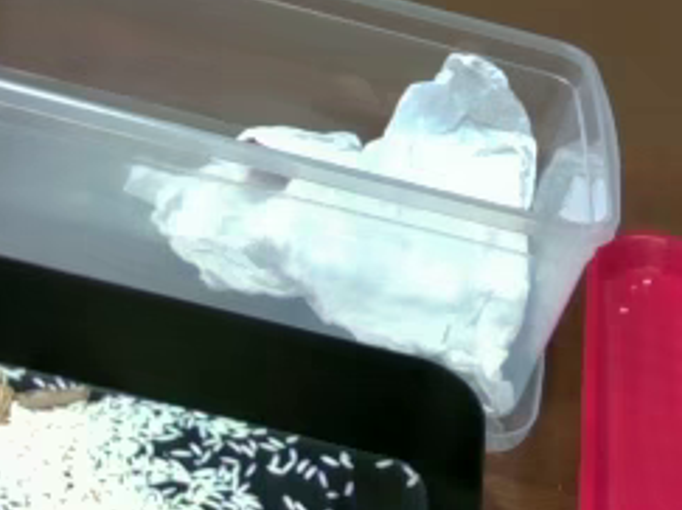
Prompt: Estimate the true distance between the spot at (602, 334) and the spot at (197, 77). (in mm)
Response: 242

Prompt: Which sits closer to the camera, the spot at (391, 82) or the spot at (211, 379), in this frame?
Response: spot at (211, 379)

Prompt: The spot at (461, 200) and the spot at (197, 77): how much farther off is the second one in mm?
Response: 186

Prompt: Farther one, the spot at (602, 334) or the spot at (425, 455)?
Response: spot at (602, 334)

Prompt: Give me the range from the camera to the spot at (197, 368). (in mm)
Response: 331

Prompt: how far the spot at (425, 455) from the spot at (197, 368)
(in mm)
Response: 86

